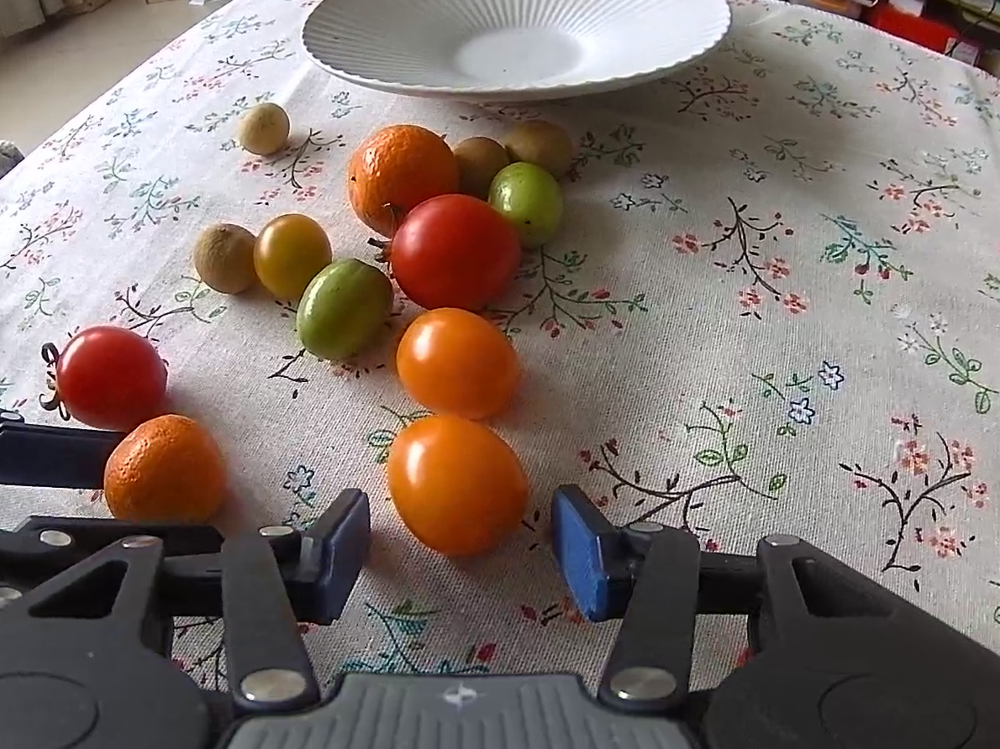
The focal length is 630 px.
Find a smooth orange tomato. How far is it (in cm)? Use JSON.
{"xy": [455, 478], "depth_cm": 14.3}
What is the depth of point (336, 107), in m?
0.299
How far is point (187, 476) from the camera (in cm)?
15.3
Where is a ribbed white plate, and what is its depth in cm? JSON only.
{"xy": [497, 19], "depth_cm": 31.7}
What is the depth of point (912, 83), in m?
0.276
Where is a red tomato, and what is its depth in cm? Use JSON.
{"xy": [455, 250], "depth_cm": 18.6}
